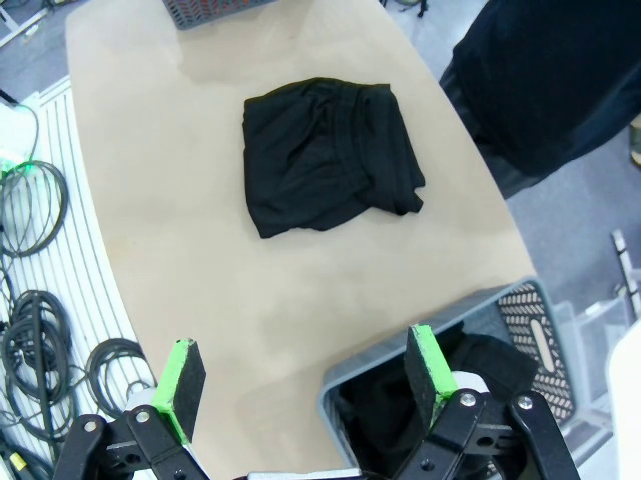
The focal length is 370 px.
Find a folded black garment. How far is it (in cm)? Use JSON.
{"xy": [326, 156], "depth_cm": 48.2}
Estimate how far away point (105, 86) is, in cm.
52.8
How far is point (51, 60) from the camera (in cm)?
145.2
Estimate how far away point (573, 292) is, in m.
1.421
